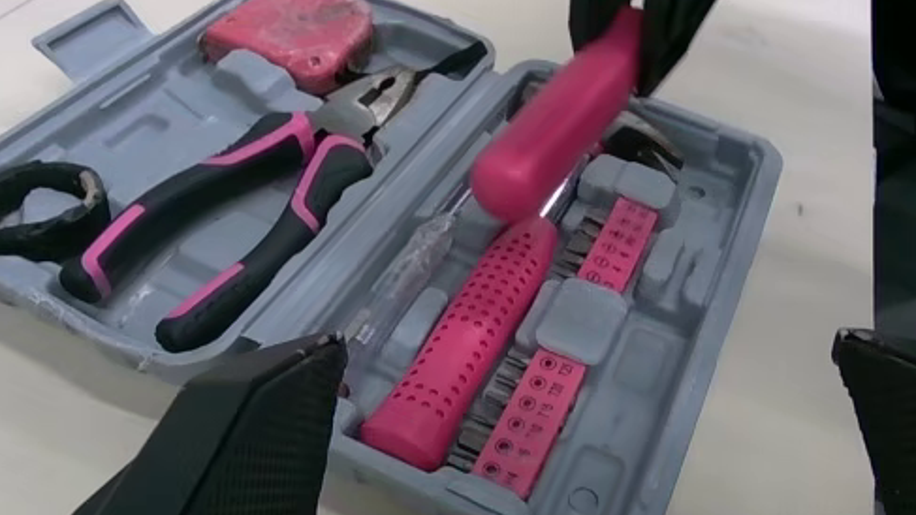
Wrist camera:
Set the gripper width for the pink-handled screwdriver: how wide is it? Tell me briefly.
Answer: Best guess: 0.022 meters.
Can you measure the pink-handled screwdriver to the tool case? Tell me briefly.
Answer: About 0.090 meters, straight-line.
